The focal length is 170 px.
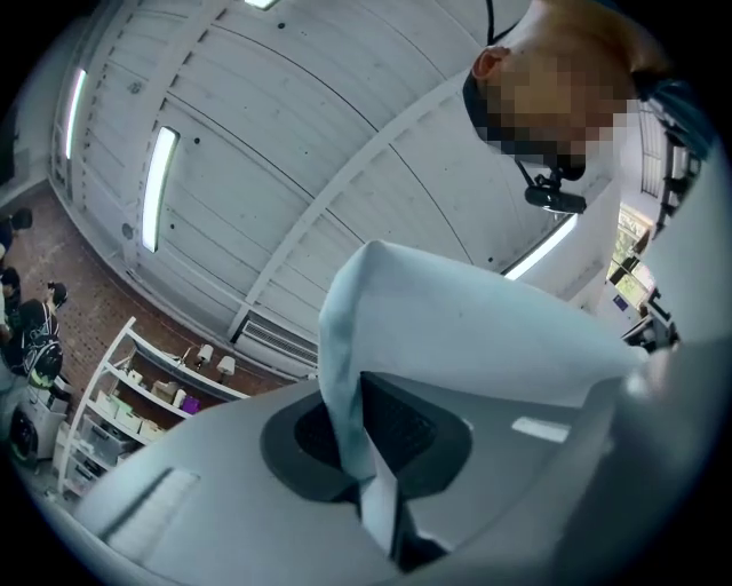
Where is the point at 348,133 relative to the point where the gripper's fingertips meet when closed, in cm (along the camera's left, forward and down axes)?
(11.8, 91.7, -123.8)

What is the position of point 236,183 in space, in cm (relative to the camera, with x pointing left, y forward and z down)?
(112.2, 117.9, -95.2)

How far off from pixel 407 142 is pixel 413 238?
850mm

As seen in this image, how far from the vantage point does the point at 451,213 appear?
1447 millimetres

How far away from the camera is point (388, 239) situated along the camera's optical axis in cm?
161.7

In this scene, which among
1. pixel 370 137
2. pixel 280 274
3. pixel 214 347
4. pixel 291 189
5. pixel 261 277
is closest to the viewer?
pixel 370 137

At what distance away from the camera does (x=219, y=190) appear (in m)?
1.186

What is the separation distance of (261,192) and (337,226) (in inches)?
29.63

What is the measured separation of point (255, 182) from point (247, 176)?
0.304ft

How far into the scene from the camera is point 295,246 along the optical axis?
5.308 ft

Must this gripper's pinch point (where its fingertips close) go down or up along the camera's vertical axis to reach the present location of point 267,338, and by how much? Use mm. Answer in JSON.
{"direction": "down", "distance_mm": 597}

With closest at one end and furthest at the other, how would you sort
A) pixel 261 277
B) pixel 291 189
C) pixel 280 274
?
1. pixel 291 189
2. pixel 261 277
3. pixel 280 274

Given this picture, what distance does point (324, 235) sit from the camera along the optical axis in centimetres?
155.9

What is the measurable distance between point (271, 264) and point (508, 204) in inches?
96.07

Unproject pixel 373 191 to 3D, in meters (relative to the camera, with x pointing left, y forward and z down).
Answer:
(-0.088, 1.333, -0.836)

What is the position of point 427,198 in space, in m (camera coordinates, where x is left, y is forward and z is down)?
(-0.567, 1.370, -0.819)

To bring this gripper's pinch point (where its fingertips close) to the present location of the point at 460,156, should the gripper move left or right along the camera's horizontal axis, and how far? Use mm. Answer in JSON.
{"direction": "right", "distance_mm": 813}

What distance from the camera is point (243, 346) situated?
2.188m

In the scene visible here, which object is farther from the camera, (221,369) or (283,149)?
(221,369)

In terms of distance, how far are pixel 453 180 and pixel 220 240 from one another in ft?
7.775

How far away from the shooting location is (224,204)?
1.276m

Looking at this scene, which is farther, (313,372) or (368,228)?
(313,372)

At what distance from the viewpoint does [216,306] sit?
209.6 centimetres

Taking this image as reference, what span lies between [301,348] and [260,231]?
1685 mm

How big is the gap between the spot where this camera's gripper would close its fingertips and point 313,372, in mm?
2979

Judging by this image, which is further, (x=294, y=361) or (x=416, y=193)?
(x=294, y=361)

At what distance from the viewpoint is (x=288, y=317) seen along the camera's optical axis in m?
2.253
